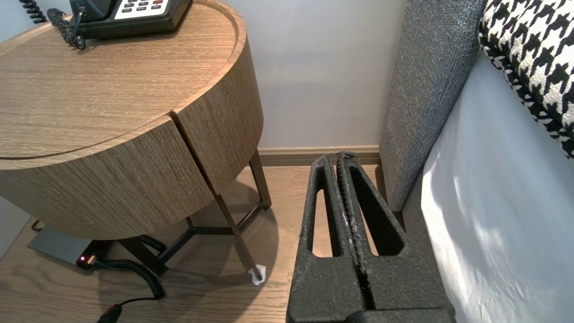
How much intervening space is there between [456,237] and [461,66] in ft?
0.770

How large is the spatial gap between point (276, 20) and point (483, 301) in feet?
1.888

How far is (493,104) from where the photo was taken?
0.901 ft

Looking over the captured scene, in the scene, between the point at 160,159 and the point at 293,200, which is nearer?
the point at 160,159

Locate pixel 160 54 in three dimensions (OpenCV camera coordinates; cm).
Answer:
(-15.6, -13.1, 34.8)

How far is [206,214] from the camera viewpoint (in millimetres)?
918

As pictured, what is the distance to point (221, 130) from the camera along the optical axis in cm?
34.4

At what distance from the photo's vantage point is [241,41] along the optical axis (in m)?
0.347

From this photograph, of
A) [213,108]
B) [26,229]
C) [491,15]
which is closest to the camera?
[491,15]

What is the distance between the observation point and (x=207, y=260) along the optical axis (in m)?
0.853

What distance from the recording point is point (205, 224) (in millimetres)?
896

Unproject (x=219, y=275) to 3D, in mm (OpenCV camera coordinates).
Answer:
(-200, 322, 823)

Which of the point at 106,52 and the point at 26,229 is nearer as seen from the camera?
the point at 106,52

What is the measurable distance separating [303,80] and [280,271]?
526mm

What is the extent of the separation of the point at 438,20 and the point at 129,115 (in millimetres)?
350

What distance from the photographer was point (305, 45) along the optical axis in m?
0.619

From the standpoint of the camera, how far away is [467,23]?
270 mm

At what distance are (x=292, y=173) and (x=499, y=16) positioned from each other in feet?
2.810

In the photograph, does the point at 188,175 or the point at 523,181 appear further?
the point at 188,175

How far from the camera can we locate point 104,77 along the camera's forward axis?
0.327 m

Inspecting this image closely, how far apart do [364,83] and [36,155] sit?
23.96 inches

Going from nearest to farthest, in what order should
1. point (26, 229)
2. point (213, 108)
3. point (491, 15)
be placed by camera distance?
point (491, 15)
point (213, 108)
point (26, 229)

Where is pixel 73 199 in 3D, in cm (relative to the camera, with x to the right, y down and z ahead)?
(-22.7, 3.9, 30.1)
